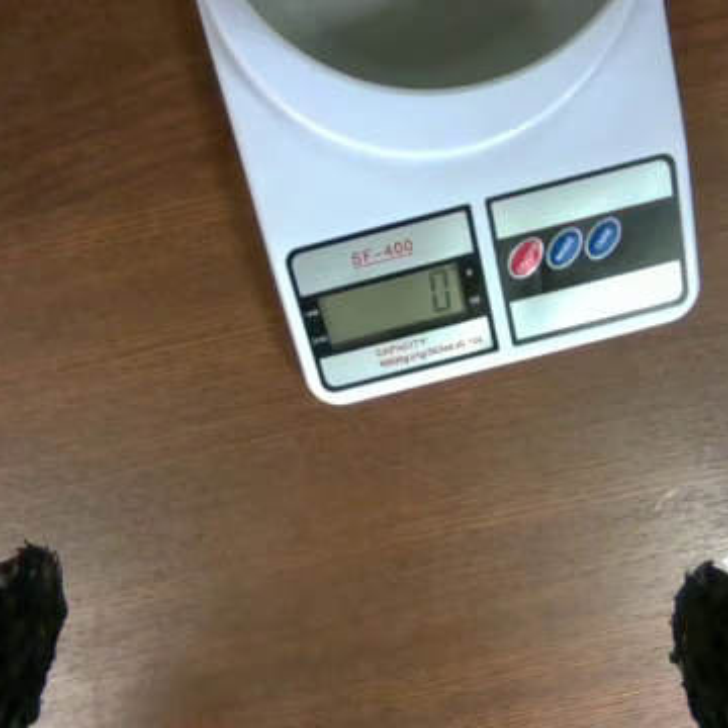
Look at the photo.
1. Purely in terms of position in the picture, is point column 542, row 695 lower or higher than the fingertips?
Point column 542, row 695 is lower in the picture.
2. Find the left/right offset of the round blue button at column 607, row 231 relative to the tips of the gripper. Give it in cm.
For the round blue button at column 607, row 231: 8.3 cm to the right.
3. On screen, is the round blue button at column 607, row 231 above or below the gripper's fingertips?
The round blue button at column 607, row 231 appears above the gripper's fingertips in the shot.
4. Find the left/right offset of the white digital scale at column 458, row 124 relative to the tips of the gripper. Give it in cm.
For the white digital scale at column 458, row 124: 2.6 cm to the right.
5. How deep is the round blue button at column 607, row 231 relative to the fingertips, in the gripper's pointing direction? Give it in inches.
6.5 in.
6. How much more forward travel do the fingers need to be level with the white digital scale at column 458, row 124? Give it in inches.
Roughly 6.2 in.
